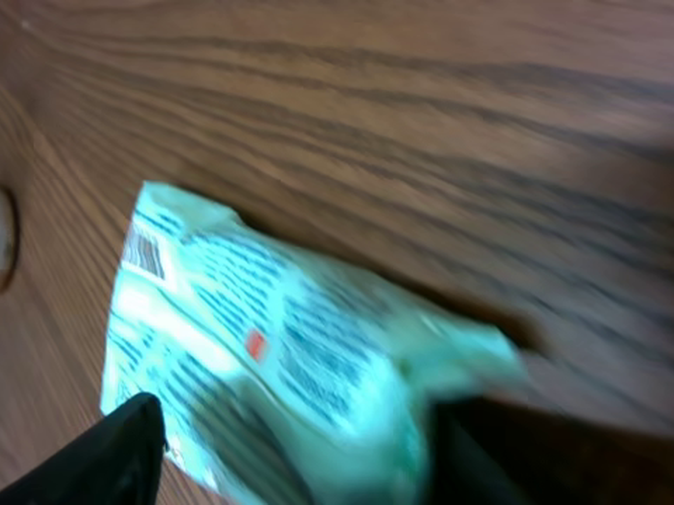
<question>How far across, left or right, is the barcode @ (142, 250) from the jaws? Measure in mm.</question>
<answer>Probably 47 mm to the left.</answer>
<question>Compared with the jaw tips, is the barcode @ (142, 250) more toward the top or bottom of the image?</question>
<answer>The barcode @ (142, 250) is nearer the top of the image than the jaw tips.</answer>
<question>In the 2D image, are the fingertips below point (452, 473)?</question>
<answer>No.</answer>
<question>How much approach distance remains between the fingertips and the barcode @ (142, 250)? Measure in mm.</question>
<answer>About 52 mm along the axis.</answer>
